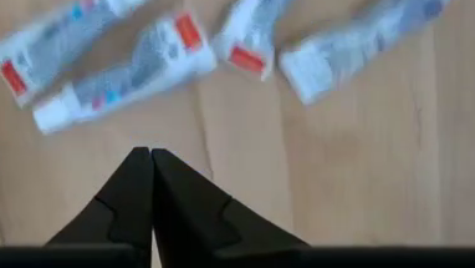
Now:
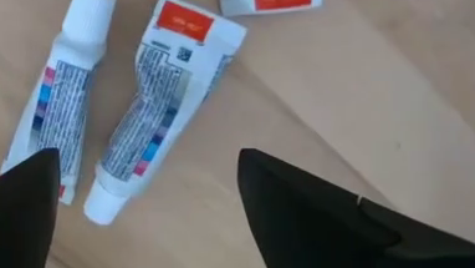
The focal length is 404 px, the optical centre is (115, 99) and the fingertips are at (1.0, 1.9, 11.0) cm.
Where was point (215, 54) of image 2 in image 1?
[190, 67]
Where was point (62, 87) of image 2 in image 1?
[92, 17]
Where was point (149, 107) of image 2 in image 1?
[132, 71]
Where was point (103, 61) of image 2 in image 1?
[125, 21]
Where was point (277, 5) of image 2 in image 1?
[241, 64]
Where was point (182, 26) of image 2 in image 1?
[184, 34]
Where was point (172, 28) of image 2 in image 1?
[179, 31]
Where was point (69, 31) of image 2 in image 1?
out of view
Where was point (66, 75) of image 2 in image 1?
[101, 10]
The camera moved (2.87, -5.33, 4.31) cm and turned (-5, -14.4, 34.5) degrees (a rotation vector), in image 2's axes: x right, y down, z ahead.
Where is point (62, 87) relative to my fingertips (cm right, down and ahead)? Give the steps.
In image 1: (92, 17)
Lens distortion: small
With the camera's turn undone = (92, 17) rotated by (5, 14.4, -34.5) degrees = (135, -20)
Parallax in y = -20 − 87 = -107 px
Pixels from centre = -20 − 99 = -119 px
Depth = (focal length × move down − pixels from centre × move ahead) ÷ parallax = (404 × (-5.33) − (-119) × 4.31) ÷ (-107) = (-2153.32 − (-512.89)) ÷ (-107) = -1640.43 ÷ (-107) = 15.3 cm
Right of the camera = (x − centre x) × depth ÷ focal length = (62 − 115) × 15.3 ÷ 404 = -2.0 cm
Down from the camera = (y − centre y) × depth ÷ focal length = (87 − 99) × 15.3 ÷ 404 = -0.5 cm
From the fingertips = (right, down, depth) − fingertips = (-2.0, -0.5, 15.3) − (1.0, 1.9, 11.0) = (-3.0, -2.4, 4.3) cm
If I closed now, would that point be between the fingertips? no
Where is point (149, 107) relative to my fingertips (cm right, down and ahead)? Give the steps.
In image 1: (132, 71)
Lens distortion: small
With the camera's turn undone = (132, 71) rotated by (5, 14.4, -34.5) degrees = (201, 0)
Parallax in y = 0 − 107 = -107 px
Pixels from centre = 0 − 99 = -99 px
Depth = (focal length × move down − pixels from centre × move ahead) ÷ parallax = (404 × (-5.33) − (-99) × 4.31) ÷ (-107) = (-2153.32 − (-426.69)) ÷ (-107) = -1726.63 ÷ (-107) = 16.1 cm
Right of the camera = (x − centre x) × depth ÷ focal length = (149 − 115) × 16.1 ÷ 404 = 1.4 cm
Down from the camera = (y − centre y) × depth ÷ focal length = (107 − 99) × 16.1 ÷ 404 = 0.3 cm
From the fingertips = (right, down, depth) − fingertips = (1.4, 0.3, 16.1) − (1.0, 1.9, 11.0) = (0.4, -1.6, 5.1) cm
If I closed now, would that point be between the fingertips? no
